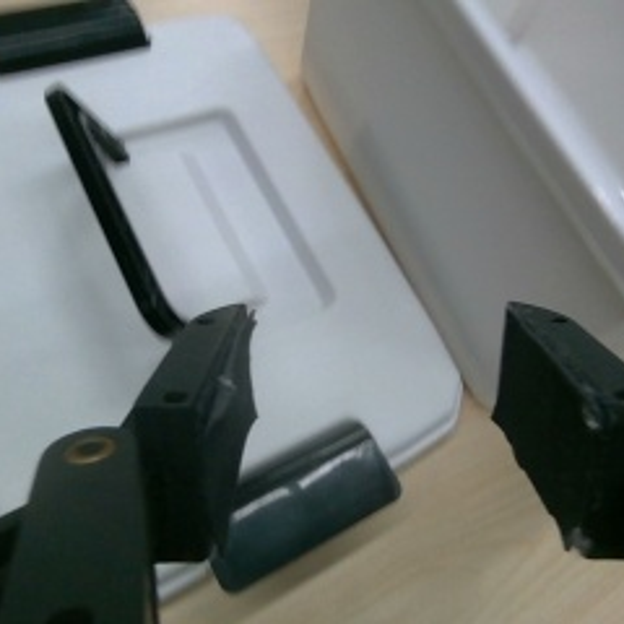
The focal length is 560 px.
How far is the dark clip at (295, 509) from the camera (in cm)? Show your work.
True size ≈ 3.1 cm
Edge pixels: (269, 464), (316, 544)
Size in the image = √((316 - 269)² + (544 - 464)²) = 93 px
Distance from the camera = focal length · true size / size in the image = 560 · 3.1 / 93 = 18.7 cm
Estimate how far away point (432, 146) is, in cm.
21.7
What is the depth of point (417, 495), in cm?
22.7
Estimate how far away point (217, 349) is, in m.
0.087
